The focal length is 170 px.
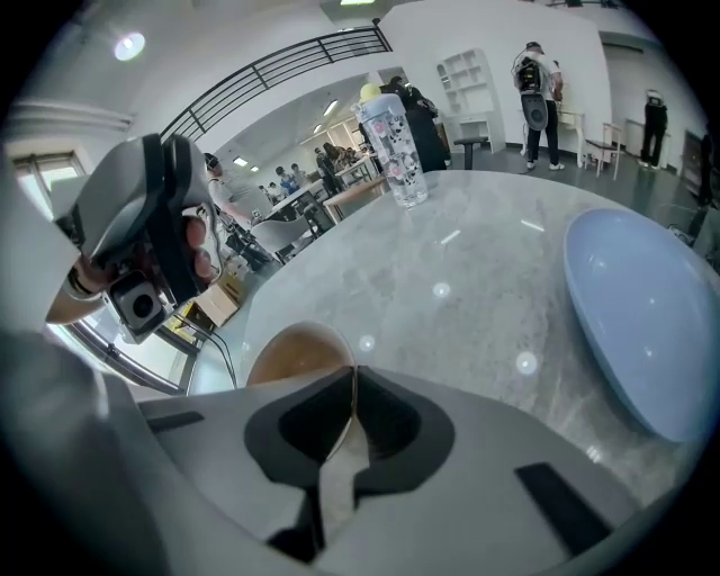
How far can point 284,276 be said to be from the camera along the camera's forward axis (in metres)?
0.393

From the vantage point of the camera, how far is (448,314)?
157 mm

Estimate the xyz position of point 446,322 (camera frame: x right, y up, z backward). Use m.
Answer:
(0.087, -0.039, -0.153)

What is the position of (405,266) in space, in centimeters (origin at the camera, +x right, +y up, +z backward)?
(6.7, 2.3, -23.0)

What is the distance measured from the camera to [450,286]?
176 millimetres

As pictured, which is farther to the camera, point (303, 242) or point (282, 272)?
point (303, 242)

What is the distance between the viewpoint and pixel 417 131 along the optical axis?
2.869ft

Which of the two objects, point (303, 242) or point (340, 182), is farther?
point (340, 182)

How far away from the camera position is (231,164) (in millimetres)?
3214

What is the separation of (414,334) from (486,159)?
11.446 feet

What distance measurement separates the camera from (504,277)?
14.8 centimetres

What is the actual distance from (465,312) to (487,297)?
0.095 ft

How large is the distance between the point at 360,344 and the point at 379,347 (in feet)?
0.076

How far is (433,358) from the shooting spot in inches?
5.38

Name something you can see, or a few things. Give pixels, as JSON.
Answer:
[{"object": "bowl", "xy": [296, 351]}]

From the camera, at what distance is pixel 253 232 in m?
1.138

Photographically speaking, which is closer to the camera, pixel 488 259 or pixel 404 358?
pixel 404 358

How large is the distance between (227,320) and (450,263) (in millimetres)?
3014
